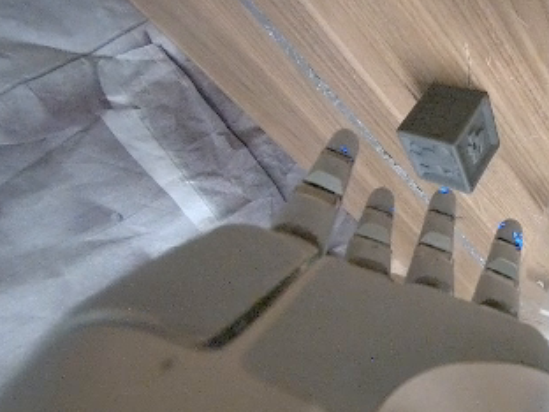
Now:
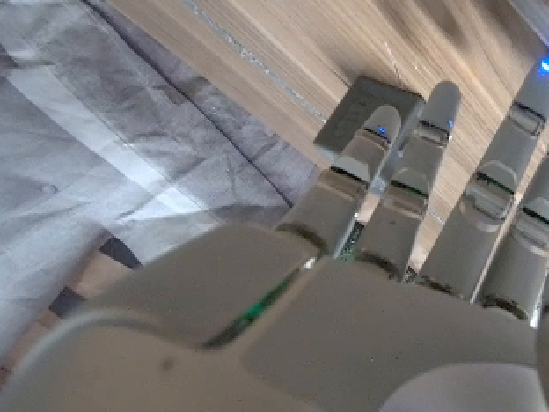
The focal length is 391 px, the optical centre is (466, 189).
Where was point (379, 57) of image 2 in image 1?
[456, 60]
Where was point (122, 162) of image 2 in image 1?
[181, 197]
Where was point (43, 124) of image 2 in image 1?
[122, 157]
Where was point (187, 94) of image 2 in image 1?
[244, 141]
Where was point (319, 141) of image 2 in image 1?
[402, 128]
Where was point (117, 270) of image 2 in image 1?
hidden
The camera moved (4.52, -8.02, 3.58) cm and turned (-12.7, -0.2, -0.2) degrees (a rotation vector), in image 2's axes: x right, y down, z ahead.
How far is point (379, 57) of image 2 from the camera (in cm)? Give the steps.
Match in image 1: (456, 60)
Lens distortion: small, but non-square pixels can throw off triangulation
Depth by eye ~ 22.9 cm
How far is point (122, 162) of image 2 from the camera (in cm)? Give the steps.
Match in image 1: (181, 197)
Lens distortion: small
With the camera's turn undone = (181, 197) rotated by (12.7, 0.2, 0.2) degrees = (177, 108)
Disparity in x = 177 - 122 = 55 px
Pixels from centre = 177 - 466 = -289 px
Depth = (focal length * move right - pixels from centre * move ahead) / disparity = (391 * 4.52 - (-289) * 3.58) / 55 = (1767.32 - (-1034.62)) / 55 = 2801.94 / 55 = 50.9 cm
